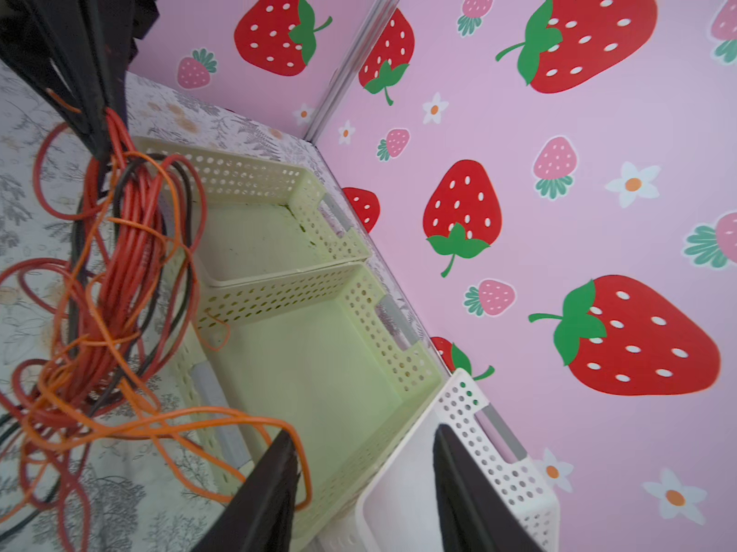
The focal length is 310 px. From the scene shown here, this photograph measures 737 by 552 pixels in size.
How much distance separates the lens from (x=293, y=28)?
0.69 metres

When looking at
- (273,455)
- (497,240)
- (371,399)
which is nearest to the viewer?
(273,455)

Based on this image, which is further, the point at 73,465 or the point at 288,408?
the point at 288,408

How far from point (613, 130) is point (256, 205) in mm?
589

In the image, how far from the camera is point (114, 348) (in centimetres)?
16.0

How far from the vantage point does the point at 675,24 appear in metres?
0.43

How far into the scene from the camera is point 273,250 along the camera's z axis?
0.50 metres

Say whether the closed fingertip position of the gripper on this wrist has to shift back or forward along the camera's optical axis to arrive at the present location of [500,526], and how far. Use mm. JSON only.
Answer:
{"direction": "back", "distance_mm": 35}

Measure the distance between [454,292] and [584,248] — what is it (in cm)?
23.3

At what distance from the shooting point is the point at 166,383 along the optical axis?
30.0cm

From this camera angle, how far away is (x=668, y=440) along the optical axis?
44.0cm

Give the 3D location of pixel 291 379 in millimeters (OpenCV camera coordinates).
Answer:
(-95, 119, 386)

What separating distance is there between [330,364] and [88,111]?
1.160 feet

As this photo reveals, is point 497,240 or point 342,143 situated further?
point 342,143

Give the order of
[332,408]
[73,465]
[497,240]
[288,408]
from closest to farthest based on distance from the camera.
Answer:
[73,465], [288,408], [332,408], [497,240]

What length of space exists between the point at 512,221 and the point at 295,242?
399 millimetres

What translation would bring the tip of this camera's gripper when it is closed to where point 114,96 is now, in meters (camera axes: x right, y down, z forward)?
(-0.131, -0.136, 0.063)

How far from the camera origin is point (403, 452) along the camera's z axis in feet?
1.39

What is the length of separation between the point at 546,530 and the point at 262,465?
1.605 feet

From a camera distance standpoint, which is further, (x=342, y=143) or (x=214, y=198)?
(x=342, y=143)

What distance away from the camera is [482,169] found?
60.7 centimetres

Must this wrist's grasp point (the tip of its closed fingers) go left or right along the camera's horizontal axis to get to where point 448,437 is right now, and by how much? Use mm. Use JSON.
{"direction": "right", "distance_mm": 24}

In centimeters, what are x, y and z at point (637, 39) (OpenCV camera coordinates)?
(40.1, -33.0, 45.6)

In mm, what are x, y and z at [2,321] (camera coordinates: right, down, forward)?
(-300, 35, 252)

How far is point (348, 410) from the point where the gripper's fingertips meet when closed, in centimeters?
33.3

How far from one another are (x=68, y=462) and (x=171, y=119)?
0.52 metres

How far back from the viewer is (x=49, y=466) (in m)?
0.22
